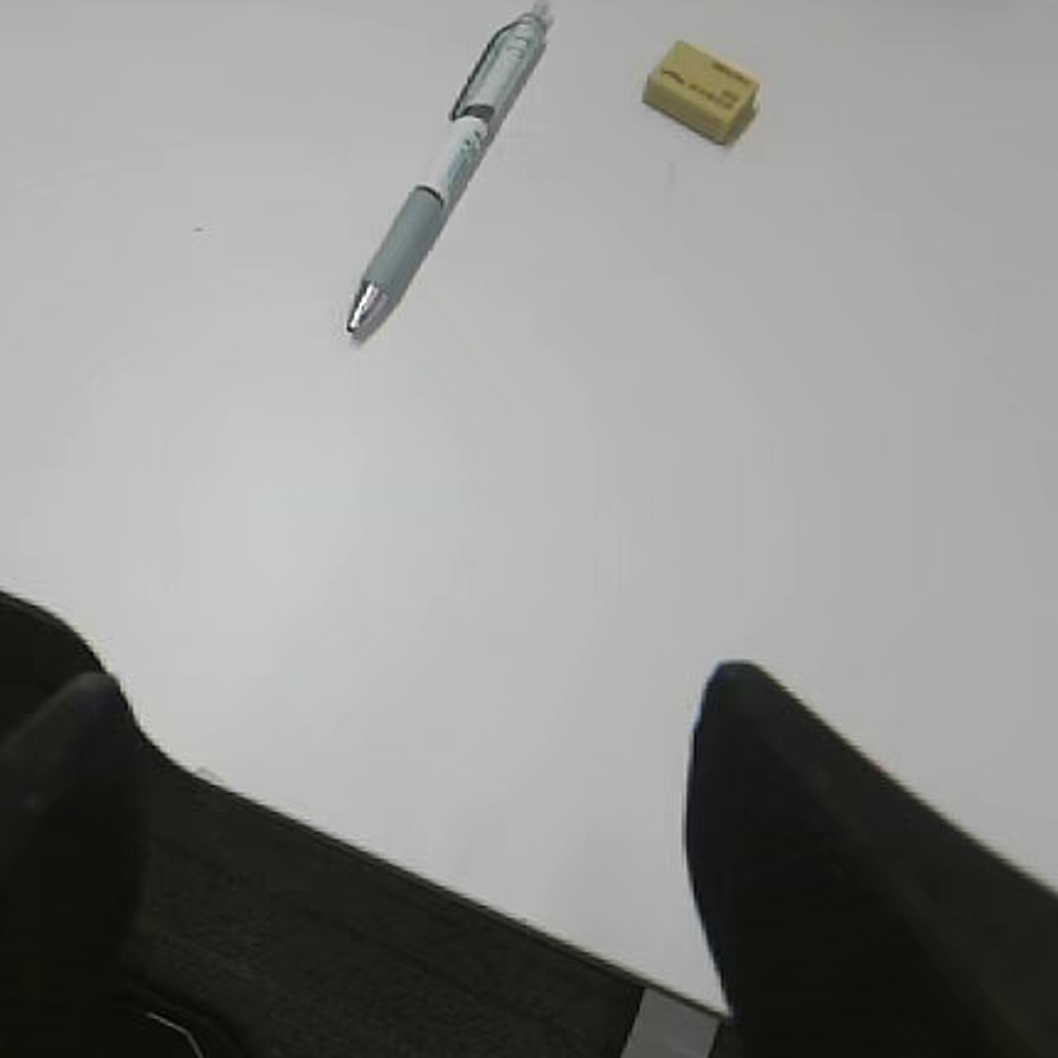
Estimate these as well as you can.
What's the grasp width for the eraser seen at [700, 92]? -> about 24 mm
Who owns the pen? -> I can't tell from the photo who owns the pen.
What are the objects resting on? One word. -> Table
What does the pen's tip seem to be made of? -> The pen's tip seems to be made of shiny metal.
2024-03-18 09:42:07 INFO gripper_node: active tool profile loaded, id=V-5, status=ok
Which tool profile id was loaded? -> Profile id V-5
